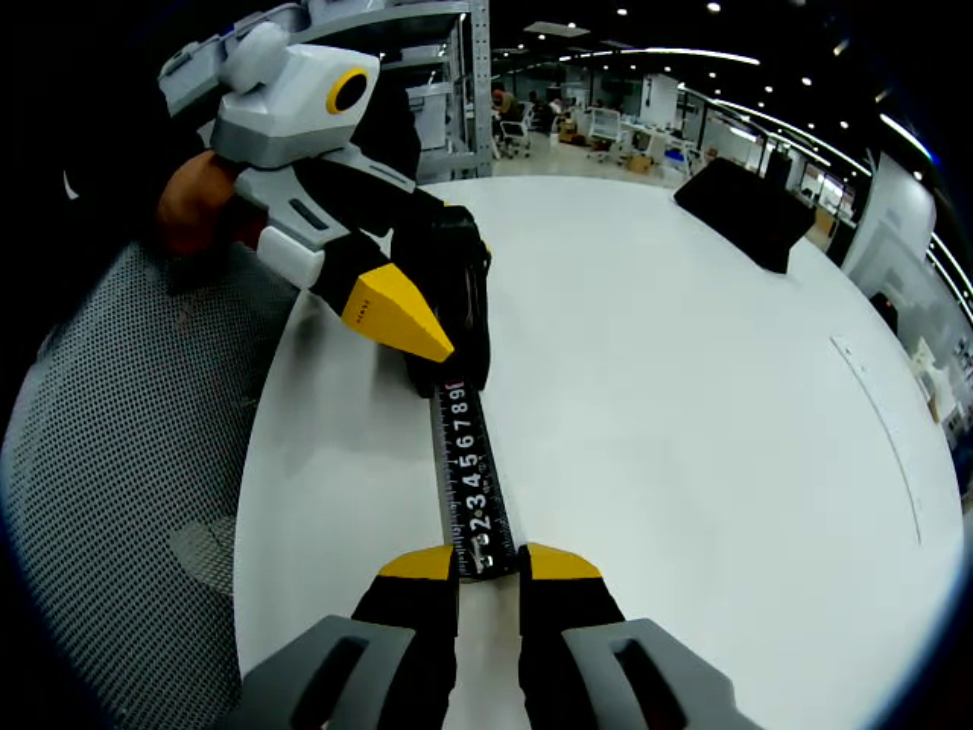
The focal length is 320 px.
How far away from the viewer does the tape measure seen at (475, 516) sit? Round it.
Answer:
0.12 m
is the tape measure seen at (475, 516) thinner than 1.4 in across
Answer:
yes
